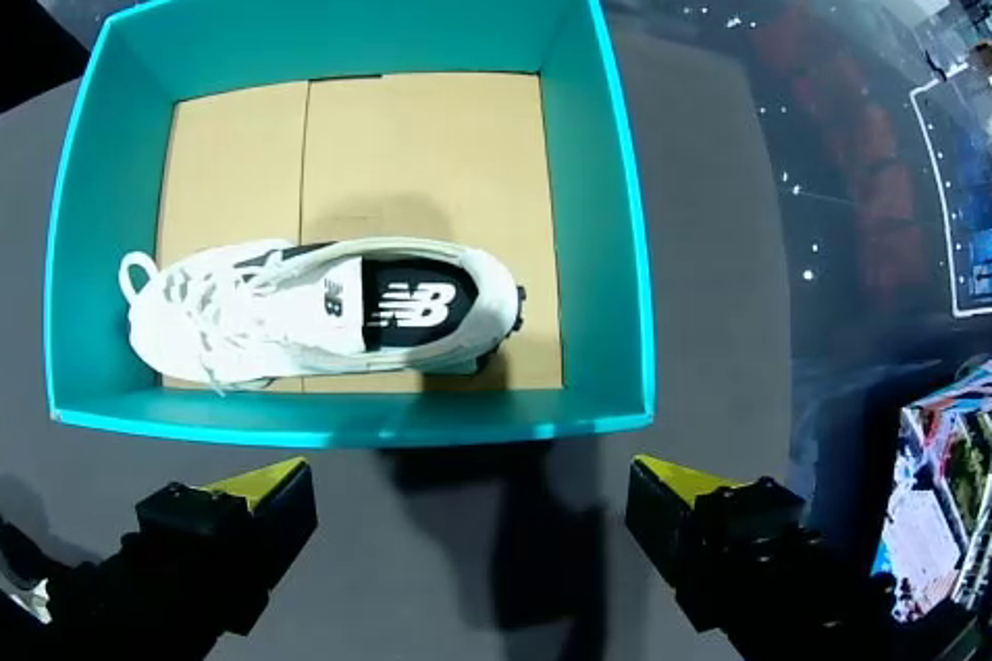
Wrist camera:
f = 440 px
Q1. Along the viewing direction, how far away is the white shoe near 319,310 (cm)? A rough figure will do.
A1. 24 cm or so.

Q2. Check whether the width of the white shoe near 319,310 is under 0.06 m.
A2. Nope

